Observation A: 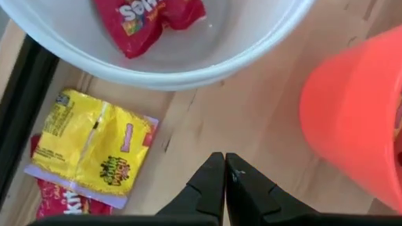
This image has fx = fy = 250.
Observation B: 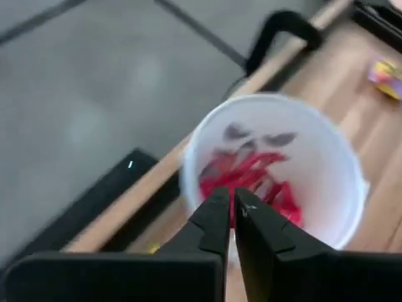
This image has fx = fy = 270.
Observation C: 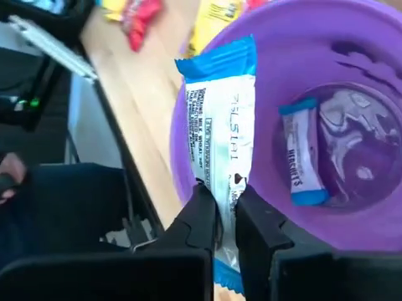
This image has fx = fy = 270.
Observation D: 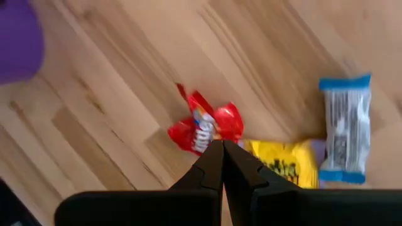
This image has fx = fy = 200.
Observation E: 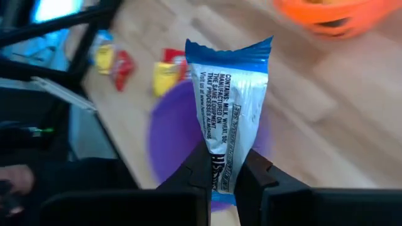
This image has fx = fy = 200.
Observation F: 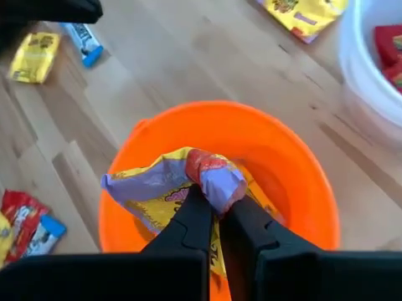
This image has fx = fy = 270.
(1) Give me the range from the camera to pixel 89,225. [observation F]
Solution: 312mm
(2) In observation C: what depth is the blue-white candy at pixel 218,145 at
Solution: 89mm
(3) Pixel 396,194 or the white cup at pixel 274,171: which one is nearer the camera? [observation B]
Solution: the white cup at pixel 274,171
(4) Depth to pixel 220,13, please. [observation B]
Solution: 1674mm
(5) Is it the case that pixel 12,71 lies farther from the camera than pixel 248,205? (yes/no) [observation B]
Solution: yes
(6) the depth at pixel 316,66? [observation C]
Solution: 189mm
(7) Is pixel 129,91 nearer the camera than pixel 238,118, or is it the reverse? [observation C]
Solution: pixel 238,118
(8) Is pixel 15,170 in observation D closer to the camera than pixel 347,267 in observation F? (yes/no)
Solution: no
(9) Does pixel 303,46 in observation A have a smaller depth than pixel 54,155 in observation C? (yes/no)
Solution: yes
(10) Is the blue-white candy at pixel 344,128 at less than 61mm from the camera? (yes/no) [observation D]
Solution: no
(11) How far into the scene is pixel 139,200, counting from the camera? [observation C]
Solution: 379mm
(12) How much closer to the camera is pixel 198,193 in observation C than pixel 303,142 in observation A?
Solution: 138mm
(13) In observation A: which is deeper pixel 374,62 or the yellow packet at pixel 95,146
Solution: the yellow packet at pixel 95,146
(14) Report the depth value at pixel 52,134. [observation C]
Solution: 2120mm
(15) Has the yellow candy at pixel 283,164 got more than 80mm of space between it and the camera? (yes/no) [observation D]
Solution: yes
